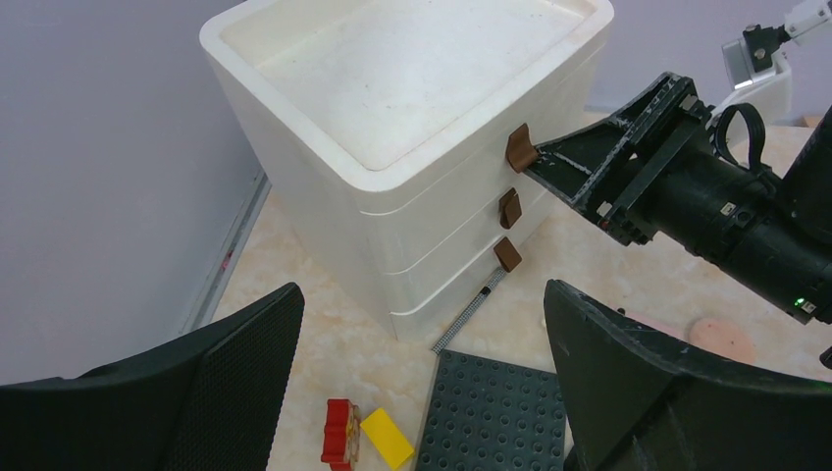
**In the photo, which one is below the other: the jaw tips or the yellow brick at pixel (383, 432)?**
The yellow brick at pixel (383, 432).

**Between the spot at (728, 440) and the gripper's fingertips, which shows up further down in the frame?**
The spot at (728, 440).

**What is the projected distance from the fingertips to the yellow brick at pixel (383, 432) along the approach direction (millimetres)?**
Around 28 mm.

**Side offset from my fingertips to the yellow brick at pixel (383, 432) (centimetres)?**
Left 3.6 cm.

